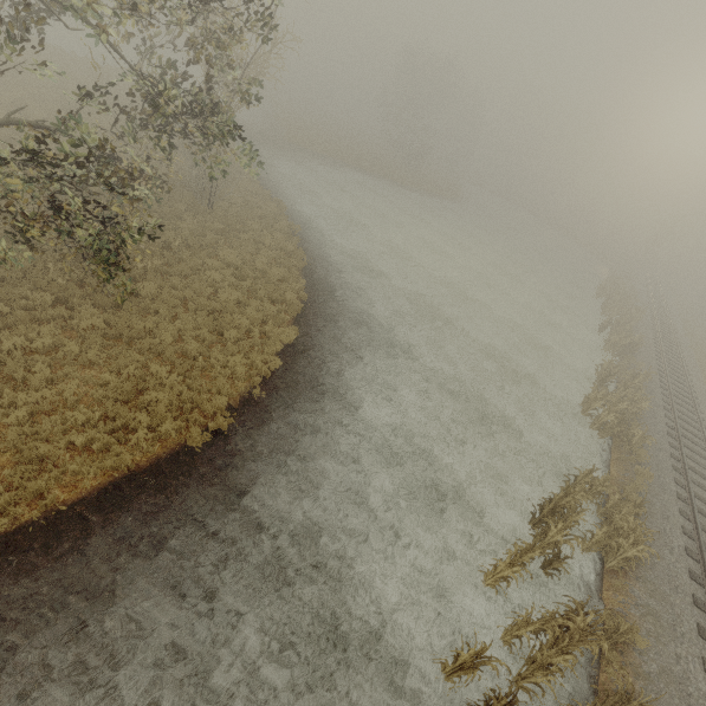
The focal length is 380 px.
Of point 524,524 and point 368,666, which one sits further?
point 524,524

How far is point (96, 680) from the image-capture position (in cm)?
594

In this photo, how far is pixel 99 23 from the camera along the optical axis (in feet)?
26.1

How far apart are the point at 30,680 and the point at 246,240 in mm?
16634

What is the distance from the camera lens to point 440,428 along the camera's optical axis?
1385 cm

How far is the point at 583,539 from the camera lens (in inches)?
457

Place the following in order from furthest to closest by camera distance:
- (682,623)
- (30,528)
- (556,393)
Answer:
1. (556,393)
2. (682,623)
3. (30,528)

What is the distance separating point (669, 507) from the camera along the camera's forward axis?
45.4ft

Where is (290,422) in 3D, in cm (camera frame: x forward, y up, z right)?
(1133, -211, -188)

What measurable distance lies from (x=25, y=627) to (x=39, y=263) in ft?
33.3

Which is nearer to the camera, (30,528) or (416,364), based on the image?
(30,528)

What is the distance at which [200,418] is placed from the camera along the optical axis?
32.4ft

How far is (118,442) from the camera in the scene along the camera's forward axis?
8.89 m

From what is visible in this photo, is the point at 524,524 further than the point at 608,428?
No

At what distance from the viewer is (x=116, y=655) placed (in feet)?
20.5

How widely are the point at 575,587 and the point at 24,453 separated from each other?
46.6 feet

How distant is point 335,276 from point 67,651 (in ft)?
55.2

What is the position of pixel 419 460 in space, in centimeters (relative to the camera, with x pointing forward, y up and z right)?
(1223, -351, 215)

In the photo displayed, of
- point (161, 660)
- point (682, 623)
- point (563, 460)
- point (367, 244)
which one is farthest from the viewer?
point (367, 244)
